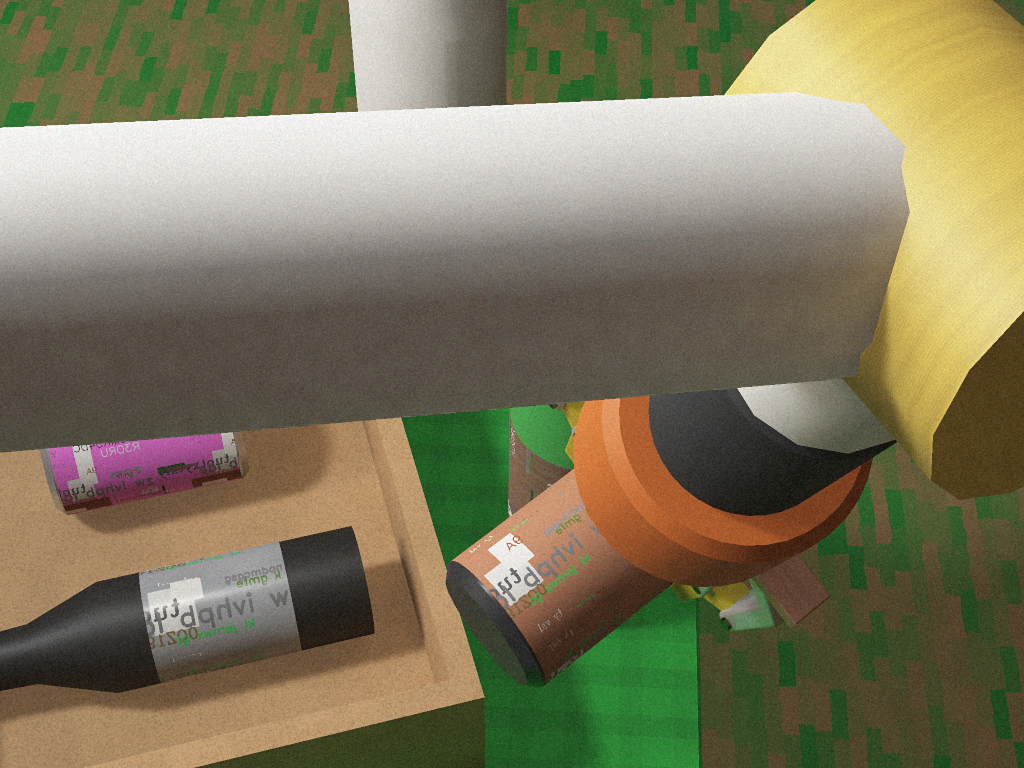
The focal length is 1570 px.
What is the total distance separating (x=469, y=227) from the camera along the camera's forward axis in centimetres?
24.5

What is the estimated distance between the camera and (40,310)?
232mm

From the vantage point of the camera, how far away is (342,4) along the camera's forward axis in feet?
8.071

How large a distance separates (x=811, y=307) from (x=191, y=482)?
2.250 ft

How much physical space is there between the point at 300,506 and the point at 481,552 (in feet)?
1.354

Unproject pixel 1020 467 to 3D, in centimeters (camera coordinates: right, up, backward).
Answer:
(9.3, -1.5, -28.7)

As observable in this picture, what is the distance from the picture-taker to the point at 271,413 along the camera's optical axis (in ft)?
0.828

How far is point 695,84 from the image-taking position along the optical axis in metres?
2.343

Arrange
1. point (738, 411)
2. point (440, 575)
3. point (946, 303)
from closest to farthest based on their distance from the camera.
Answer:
1. point (946, 303)
2. point (738, 411)
3. point (440, 575)

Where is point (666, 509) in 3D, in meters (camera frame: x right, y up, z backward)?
(0.041, -0.033, -0.416)

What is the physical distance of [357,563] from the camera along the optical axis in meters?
0.833

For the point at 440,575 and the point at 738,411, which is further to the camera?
the point at 440,575

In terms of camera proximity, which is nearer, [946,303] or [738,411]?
[946,303]

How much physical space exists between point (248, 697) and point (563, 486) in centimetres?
36.7

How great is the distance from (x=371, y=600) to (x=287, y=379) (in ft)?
2.147

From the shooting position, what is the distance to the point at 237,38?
2403mm

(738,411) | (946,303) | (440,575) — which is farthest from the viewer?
(440,575)

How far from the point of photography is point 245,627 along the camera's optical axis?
0.820 m

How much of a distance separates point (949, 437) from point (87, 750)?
66.1 cm

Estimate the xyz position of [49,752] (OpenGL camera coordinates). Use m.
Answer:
(-0.242, -0.193, -0.825)

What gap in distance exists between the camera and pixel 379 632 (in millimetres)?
873

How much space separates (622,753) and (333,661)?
16.5 cm

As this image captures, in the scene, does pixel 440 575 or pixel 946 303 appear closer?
pixel 946 303
